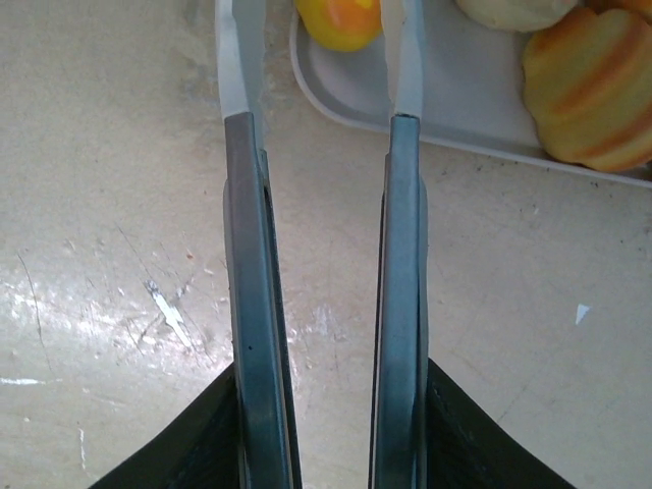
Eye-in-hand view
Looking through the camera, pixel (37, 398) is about 0.191 metres away.
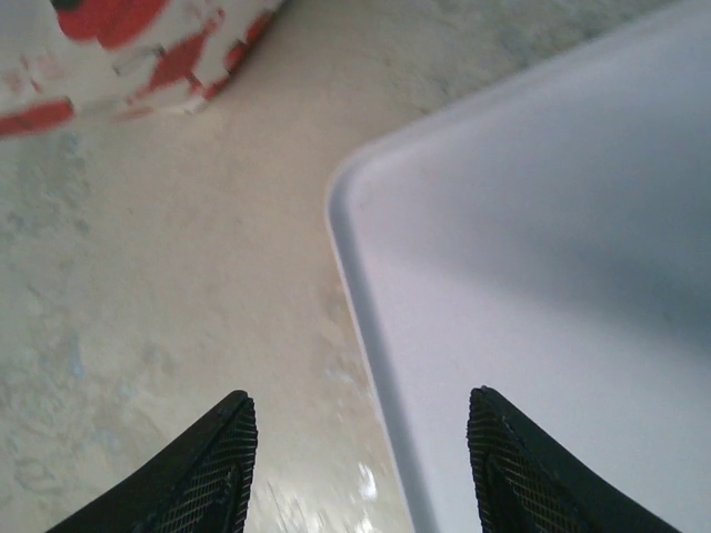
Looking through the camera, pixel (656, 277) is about 0.187 metres away.
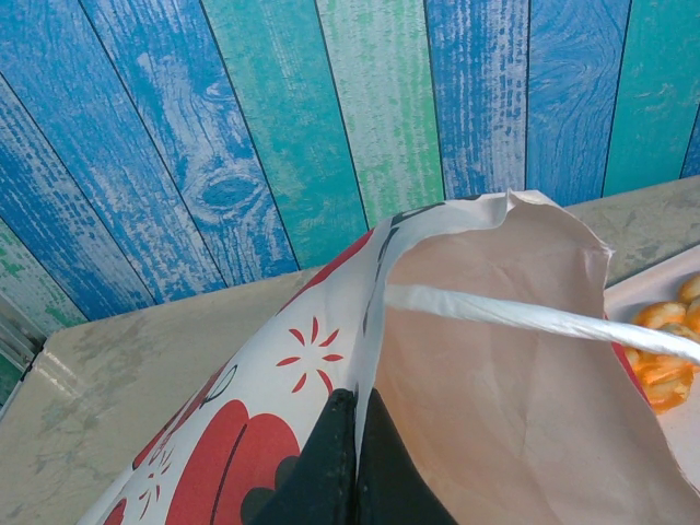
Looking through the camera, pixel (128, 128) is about 0.415 metres away.
